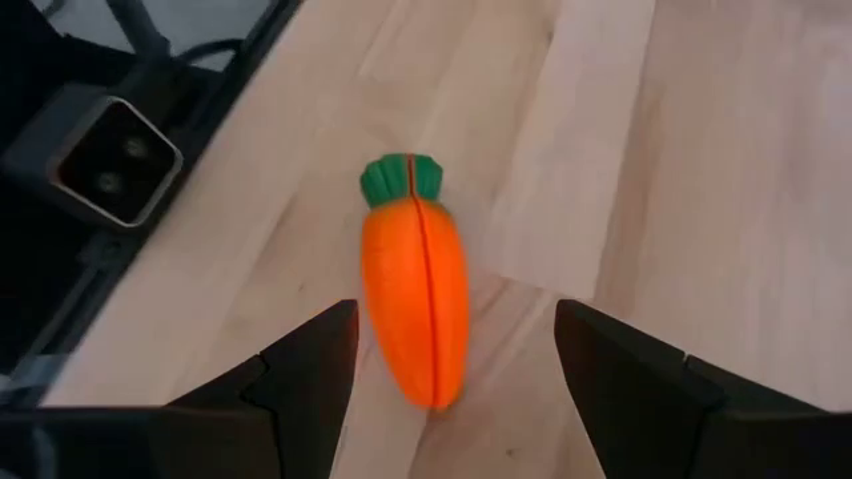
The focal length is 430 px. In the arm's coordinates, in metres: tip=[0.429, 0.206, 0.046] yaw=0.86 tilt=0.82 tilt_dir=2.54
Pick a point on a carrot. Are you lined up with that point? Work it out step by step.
Carrot: pixel (416, 313)
Where the gripper would land if lowered vertically: (467, 345)
Error right in the picture ≈ -0.016 m
Error up in the picture ≈ 0.009 m
Picture right, in the arm's axes = (cos(yaw), sin(yaw)) = (cos(0.86), sin(0.86)) = (0.652, 0.758)
Picture up, in the arm's axes = (-sin(yaw), cos(yaw)) = (-0.758, 0.652)
Move = error right × picture right + error up × picture up = -0.016 × (0.652, 0.758) + 0.009 × (-0.758, 0.652) = (-0.017, -0.006) m
Goal = tip + move = (0.429, 0.206) + (-0.017, -0.006) = (0.412, 0.200) m
Distance to move = √((-0.017)² + (-0.006)²) = 0.018 m
Lined up (within 0.02 m)? 0.018 < 0.02, so yes
